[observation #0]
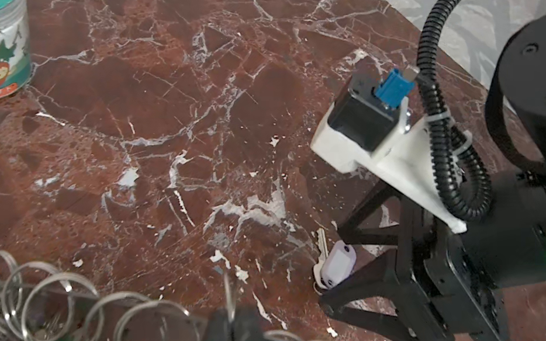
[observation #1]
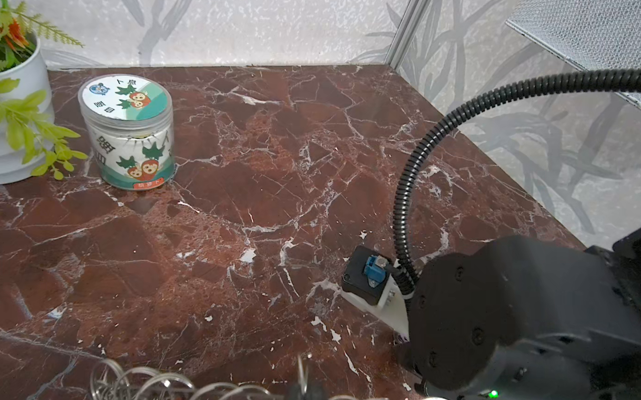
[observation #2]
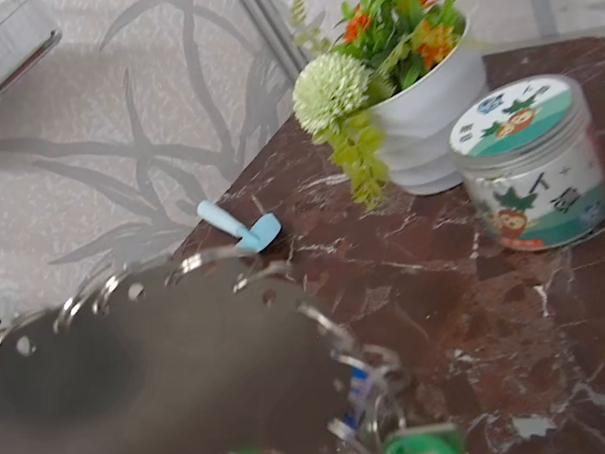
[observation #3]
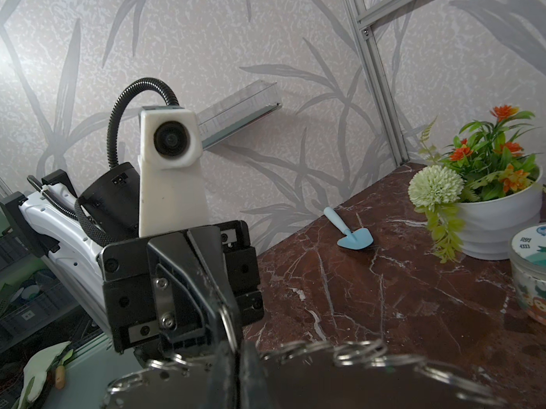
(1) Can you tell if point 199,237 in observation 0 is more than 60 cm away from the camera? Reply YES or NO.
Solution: NO
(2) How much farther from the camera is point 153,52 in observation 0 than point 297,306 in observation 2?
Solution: 29.7 cm
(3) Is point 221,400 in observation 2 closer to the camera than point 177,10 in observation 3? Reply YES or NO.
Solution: YES
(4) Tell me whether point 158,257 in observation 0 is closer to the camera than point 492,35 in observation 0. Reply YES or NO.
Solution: YES
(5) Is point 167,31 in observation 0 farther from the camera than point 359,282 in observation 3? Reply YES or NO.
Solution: NO
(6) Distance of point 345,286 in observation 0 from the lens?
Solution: 26.8 cm
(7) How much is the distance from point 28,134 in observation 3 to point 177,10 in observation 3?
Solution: 47.5 cm
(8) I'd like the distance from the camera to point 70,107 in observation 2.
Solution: 73.1 cm
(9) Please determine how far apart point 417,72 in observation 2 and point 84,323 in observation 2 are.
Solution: 41.5 cm
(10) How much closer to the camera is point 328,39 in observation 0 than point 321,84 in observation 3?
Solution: 21.1 cm
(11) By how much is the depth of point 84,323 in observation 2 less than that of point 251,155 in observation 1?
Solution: 34.2 cm
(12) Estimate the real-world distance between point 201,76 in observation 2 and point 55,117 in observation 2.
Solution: 25.2 cm
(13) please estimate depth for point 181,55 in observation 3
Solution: 64.5 cm
